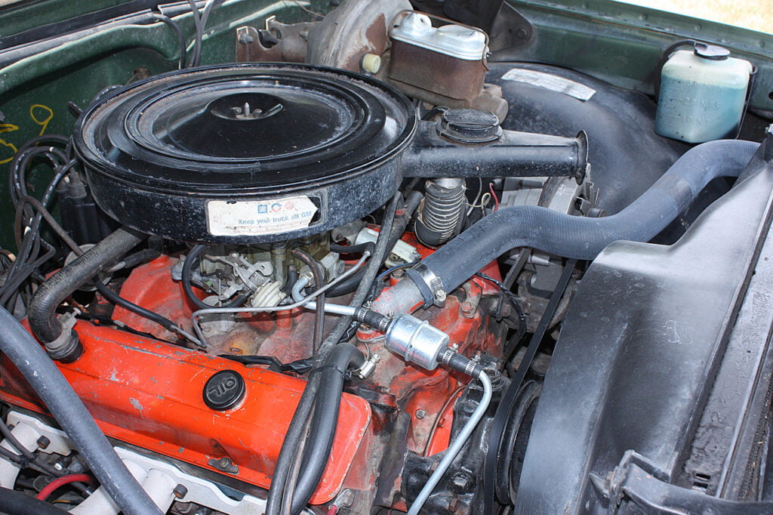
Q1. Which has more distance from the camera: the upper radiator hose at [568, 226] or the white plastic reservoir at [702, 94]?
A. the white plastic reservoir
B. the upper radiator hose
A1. A. the white plastic reservoir

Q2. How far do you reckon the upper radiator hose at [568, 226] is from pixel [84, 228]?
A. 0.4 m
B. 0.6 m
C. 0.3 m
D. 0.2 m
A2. B. 0.6 m

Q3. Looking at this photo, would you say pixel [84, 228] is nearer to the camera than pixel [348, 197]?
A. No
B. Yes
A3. A. No

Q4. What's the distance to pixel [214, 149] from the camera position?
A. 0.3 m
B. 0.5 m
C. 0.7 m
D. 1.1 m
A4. D. 1.1 m

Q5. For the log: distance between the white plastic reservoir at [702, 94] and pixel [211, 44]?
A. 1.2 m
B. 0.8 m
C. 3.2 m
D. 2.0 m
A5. B. 0.8 m

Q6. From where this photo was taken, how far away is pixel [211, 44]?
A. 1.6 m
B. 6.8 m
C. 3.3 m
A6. A. 1.6 m

